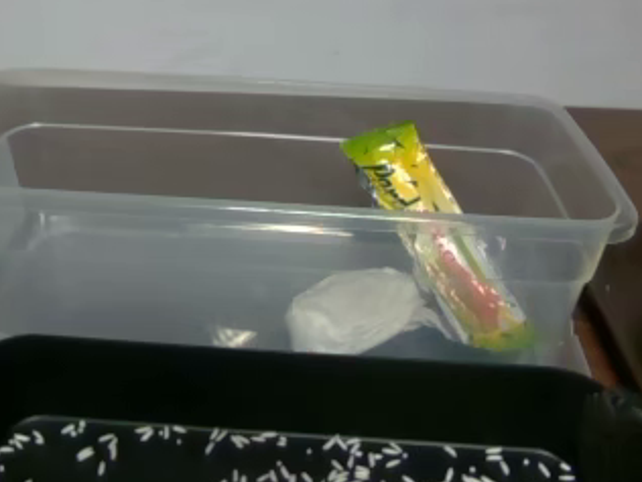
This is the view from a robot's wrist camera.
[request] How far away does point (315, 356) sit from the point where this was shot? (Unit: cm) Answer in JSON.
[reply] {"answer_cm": 27.7}
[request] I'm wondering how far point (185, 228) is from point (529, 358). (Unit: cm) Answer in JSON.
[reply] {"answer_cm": 17.6}
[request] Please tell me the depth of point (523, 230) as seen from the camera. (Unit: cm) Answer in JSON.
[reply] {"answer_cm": 26.8}
